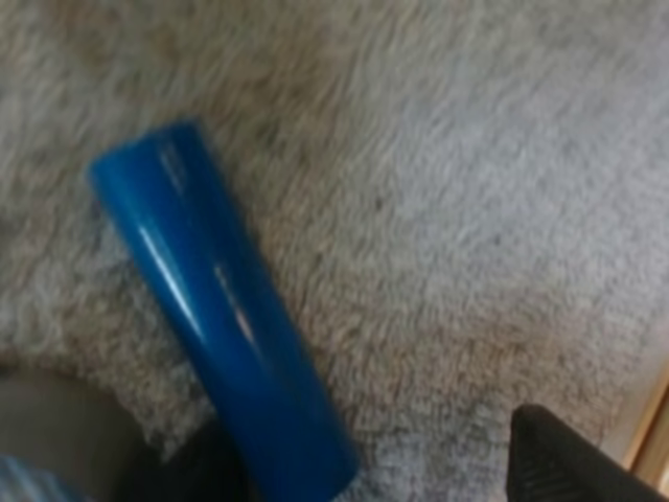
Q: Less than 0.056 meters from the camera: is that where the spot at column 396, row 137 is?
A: No
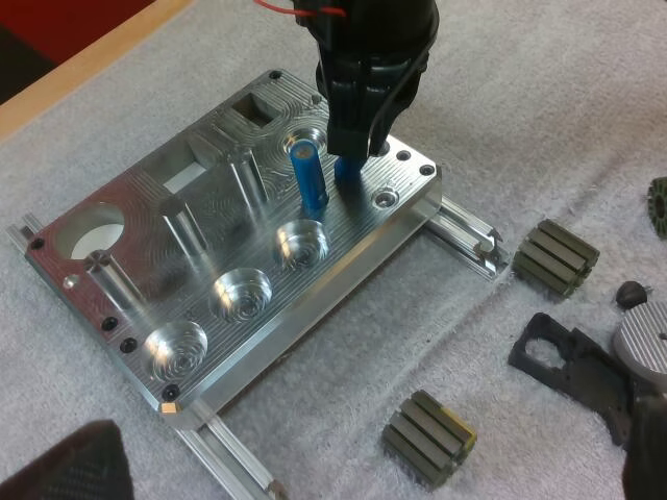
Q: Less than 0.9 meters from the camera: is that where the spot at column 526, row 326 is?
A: Yes
